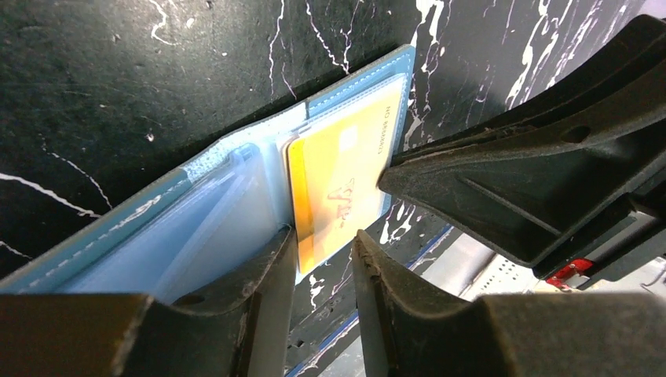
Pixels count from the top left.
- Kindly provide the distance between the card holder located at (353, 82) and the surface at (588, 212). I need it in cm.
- Close to 10.5 cm.
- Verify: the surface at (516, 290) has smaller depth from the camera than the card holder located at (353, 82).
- no
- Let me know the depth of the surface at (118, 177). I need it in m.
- Approximately 0.085 m.
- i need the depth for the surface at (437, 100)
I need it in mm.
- The depth is 185 mm.
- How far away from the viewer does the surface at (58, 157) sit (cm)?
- It's roughly 7.3 cm from the lens.
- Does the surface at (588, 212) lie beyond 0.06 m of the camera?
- yes
